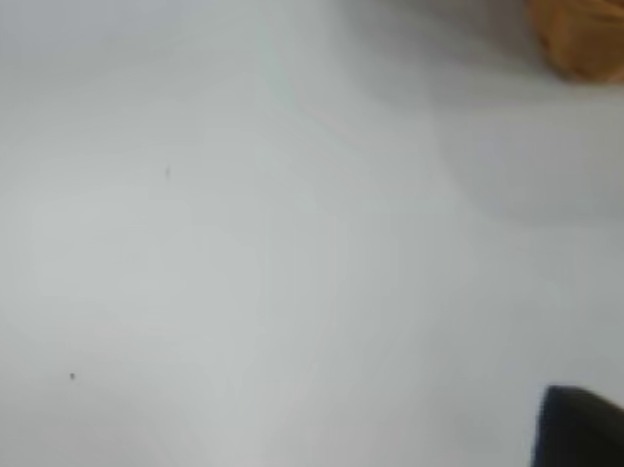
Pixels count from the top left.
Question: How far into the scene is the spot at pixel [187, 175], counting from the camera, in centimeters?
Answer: 37.1

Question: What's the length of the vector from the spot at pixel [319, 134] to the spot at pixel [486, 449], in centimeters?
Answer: 15.2

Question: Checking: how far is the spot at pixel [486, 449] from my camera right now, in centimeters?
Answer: 34.2

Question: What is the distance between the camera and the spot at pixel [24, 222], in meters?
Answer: 0.355

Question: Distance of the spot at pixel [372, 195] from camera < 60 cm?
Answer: Yes.

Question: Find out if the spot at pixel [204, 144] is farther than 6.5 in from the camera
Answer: Yes.

